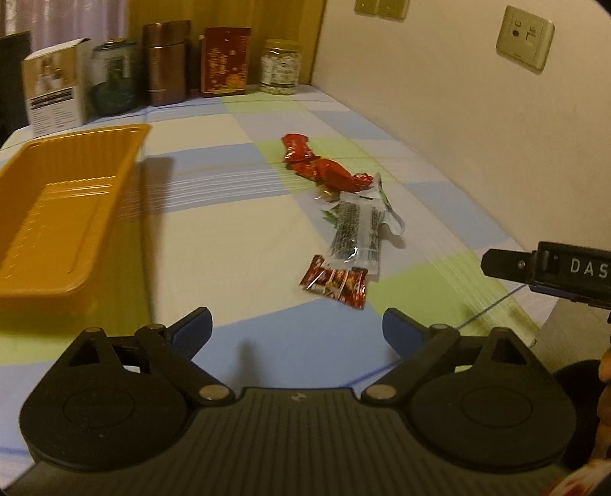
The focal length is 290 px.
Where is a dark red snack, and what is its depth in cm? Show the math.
Location: (344, 286)
Edges: (308, 269), (365, 290)
Span in the image = sqrt((365 - 308)^2 + (290 - 269)^2) = 61 px
Physical span ≈ 5.1 cm
Distance = focal length * physical span / span in the image = 290 * 5.1 / 61 = 24.2 cm
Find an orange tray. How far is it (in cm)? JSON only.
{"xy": [62, 186], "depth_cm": 28.9}
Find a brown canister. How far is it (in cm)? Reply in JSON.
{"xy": [164, 40], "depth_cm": 43.0}
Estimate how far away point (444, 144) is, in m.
0.432
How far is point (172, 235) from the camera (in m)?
0.261
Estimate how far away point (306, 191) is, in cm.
34.3
